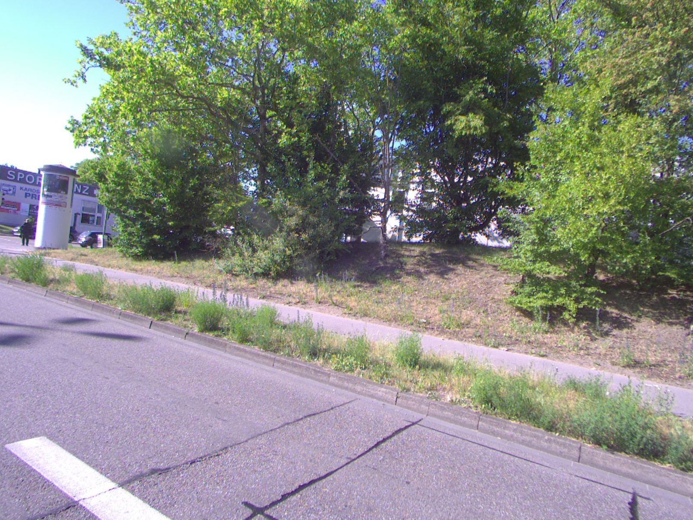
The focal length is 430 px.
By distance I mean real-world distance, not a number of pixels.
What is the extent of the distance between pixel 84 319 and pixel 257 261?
650cm

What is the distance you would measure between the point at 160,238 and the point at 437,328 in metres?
11.9

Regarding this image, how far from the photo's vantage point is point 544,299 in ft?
32.7

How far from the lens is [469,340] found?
899 centimetres

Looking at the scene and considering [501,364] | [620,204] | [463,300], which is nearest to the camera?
[501,364]

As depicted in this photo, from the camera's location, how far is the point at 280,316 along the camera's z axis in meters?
9.26

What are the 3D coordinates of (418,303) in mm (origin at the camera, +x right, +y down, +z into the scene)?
(1916, 1105, 11269)

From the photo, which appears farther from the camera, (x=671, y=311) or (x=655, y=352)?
(x=671, y=311)

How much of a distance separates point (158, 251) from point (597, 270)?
50.9 feet

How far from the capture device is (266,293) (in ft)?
40.6

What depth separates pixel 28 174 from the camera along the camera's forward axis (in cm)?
4844

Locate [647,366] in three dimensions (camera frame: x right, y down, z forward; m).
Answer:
(5.44, 1.86, 7.58)

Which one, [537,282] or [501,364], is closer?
[501,364]

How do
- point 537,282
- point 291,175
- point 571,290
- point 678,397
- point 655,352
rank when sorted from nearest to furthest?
point 678,397, point 655,352, point 571,290, point 537,282, point 291,175

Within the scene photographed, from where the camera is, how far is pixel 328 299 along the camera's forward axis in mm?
11914

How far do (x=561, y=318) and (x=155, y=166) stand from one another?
14.3 metres

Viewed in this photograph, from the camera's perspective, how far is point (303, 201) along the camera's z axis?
562 inches

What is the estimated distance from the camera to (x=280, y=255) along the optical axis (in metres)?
13.6

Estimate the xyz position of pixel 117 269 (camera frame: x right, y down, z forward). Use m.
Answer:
(-8.58, 0.34, 16.16)

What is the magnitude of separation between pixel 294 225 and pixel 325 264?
1.61 metres

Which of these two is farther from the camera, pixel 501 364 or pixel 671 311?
pixel 671 311

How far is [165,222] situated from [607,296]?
598 inches

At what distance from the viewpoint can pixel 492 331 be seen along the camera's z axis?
31.0 ft
